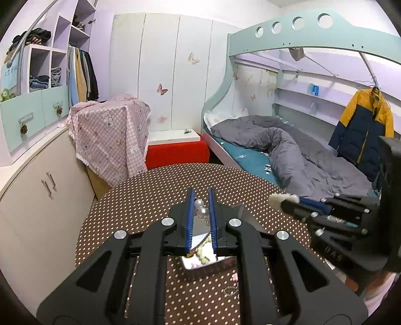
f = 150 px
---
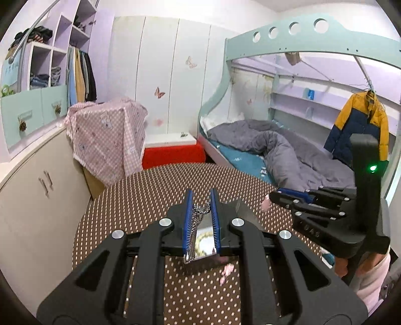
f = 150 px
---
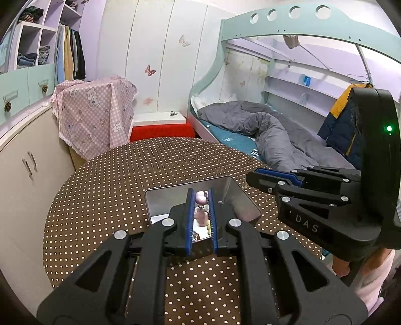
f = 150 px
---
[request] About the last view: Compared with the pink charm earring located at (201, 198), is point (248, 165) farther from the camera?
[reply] Yes
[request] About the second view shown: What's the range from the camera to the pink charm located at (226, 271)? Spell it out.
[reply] Twenty centimetres
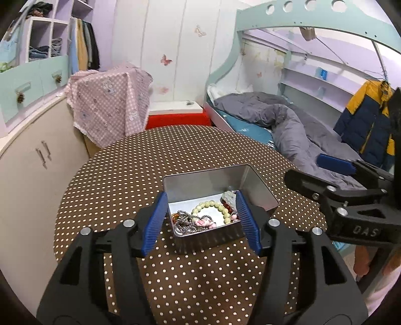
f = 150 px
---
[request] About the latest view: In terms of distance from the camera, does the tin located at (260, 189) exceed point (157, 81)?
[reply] No
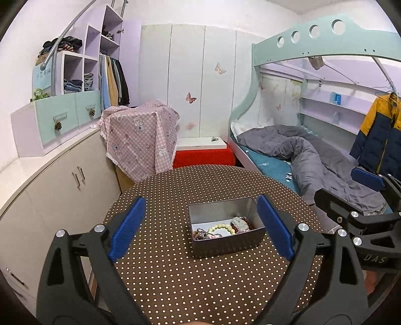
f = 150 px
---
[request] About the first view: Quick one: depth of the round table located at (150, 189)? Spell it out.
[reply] Forty centimetres
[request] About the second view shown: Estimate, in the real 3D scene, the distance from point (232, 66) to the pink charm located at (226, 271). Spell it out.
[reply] One hundred ninety-nine centimetres
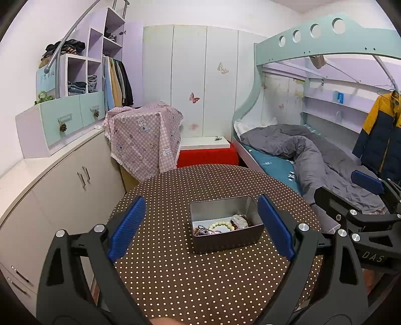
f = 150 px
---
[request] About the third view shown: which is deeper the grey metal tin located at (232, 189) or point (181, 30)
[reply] Point (181, 30)
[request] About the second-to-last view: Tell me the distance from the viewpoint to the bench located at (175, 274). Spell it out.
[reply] Twenty-one centimetres
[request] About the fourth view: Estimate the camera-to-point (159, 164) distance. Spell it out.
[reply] Thirty-three centimetres
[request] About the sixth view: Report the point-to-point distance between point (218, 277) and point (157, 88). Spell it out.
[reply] One hundred eighty-one centimetres
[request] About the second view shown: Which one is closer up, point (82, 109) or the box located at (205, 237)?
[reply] The box located at (205, 237)
